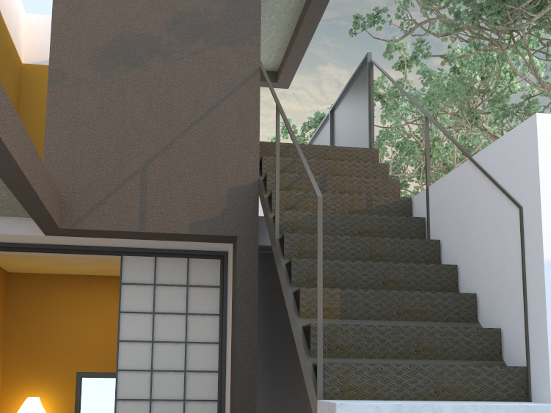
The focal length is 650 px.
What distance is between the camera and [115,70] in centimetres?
547

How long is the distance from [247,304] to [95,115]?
1.98m

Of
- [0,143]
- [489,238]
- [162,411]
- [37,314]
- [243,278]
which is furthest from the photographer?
[37,314]

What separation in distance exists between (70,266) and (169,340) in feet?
8.43

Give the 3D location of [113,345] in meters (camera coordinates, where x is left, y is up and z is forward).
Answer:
(2.11, -1.80, 8.20)

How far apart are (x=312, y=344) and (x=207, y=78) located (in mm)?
2913

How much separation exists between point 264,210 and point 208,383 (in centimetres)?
175

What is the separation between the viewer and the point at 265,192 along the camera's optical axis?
17.1ft

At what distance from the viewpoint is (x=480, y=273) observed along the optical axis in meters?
4.00

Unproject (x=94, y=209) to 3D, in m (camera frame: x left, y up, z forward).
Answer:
(1.45, -0.02, 5.14)

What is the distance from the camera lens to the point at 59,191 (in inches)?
202

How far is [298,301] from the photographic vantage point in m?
4.00

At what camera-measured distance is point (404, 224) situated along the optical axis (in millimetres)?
4816

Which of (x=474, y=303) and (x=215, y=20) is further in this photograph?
(x=215, y=20)

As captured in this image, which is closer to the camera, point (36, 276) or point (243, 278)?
point (243, 278)

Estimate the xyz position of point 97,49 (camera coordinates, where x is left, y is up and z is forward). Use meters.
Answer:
(1.47, 1.29, 5.49)

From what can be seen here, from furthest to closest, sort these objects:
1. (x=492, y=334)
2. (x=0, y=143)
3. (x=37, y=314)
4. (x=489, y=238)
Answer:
(x=37, y=314)
(x=489, y=238)
(x=492, y=334)
(x=0, y=143)

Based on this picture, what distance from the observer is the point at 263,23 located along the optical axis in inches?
329

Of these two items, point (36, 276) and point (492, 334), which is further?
point (36, 276)

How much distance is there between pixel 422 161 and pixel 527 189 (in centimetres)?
827

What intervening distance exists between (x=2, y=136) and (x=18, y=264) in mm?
4854

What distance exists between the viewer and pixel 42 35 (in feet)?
29.8

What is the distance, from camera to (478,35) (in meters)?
6.77
